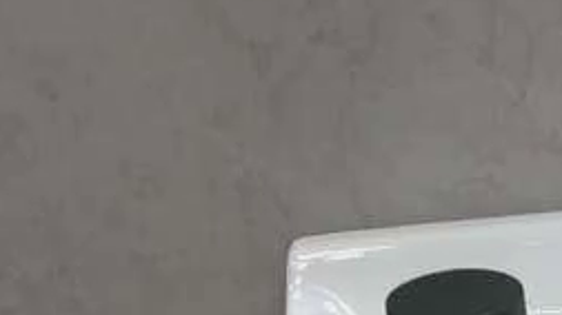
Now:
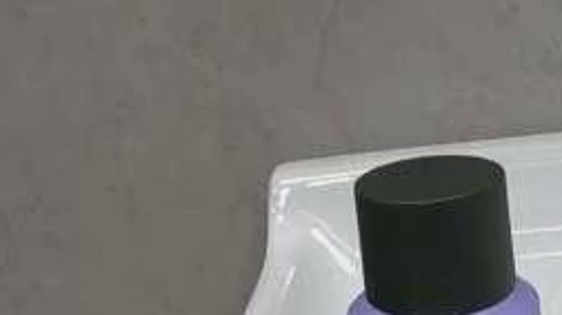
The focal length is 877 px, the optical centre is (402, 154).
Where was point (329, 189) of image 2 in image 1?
[346, 263]
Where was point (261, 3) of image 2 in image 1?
[281, 85]
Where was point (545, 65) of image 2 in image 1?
[552, 146]
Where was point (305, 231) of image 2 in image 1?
[321, 305]
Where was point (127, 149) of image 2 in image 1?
[151, 222]
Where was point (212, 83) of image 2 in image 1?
[233, 160]
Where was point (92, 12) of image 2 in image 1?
[120, 92]
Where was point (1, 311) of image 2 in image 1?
out of view
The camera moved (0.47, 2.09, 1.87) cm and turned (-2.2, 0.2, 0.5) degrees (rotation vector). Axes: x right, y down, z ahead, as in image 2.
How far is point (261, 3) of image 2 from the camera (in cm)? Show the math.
Same point in image 1: (281, 85)
Lens distortion: small
Corrected for the turn = (281, 85) rotated by (2.2, -0.2, -0.5) degrees = (277, 52)
Parallax in y = 52 − 3 = 49 px
Pixels from centre = 52 − 154 = -102 px
Depth = (focal length × move down − pixels from centre × move ahead) ÷ parallax = (877 × 2.09 − (-102) × 1.87) ÷ 49 = (1832.93 − (-190.74)) ÷ 49 = 2023.67 ÷ 49 = 41.3 cm
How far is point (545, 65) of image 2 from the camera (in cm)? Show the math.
Same point in image 1: (552, 146)
Lens distortion: small
Corrected for the turn = (552, 146) rotated by (2.2, -0.2, -0.5) degrees = (549, 111)
Parallax in y = 111 − 65 = 46 px
Pixels from centre = 111 − 154 = -43 px
Depth = (focal length × move down − pixels from centre × move ahead) ÷ parallax = (877 × 2.09 − (-43) × 1.87) ÷ 46 = (1832.93 − (-80.41)) ÷ 46 = 1913.34 ÷ 46 = 41.6 cm
